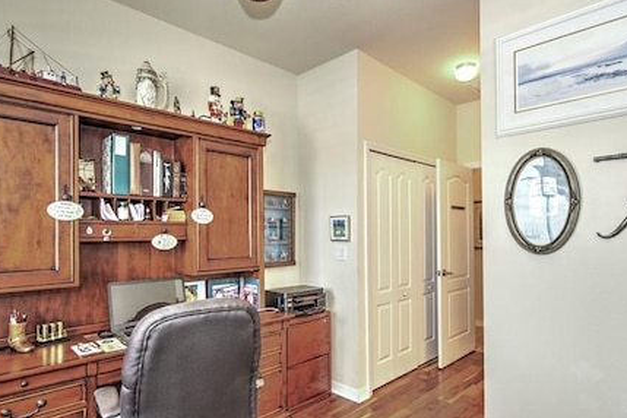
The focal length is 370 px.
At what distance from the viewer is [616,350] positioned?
1658mm

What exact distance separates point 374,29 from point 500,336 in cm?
232

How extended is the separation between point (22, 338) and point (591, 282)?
9.60 ft

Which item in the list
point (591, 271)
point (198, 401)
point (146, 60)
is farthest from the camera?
point (146, 60)

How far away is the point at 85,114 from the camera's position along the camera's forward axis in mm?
2154

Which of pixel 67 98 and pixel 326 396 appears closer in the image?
pixel 67 98

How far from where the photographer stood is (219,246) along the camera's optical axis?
2.62 meters

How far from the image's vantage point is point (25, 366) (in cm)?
176

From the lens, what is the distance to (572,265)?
6.04 feet

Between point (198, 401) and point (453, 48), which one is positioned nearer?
point (198, 401)

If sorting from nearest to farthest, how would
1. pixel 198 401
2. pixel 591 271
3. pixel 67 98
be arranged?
pixel 198 401 → pixel 591 271 → pixel 67 98

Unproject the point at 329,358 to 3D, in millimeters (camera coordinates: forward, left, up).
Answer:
(3017, -153, -1256)

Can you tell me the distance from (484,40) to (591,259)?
1483mm

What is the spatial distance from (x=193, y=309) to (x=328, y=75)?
253cm

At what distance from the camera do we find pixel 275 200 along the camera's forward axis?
3343 millimetres

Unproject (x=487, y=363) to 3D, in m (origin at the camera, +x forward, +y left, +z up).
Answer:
(2.17, -1.10, -0.97)

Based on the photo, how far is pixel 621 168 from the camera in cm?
170

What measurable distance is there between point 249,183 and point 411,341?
219cm

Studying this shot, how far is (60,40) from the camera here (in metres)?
2.42

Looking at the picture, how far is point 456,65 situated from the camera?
3293mm

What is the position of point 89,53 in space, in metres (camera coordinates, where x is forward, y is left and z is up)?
(2.52, 1.36, 0.95)

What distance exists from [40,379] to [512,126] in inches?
107

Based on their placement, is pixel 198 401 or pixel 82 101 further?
pixel 82 101
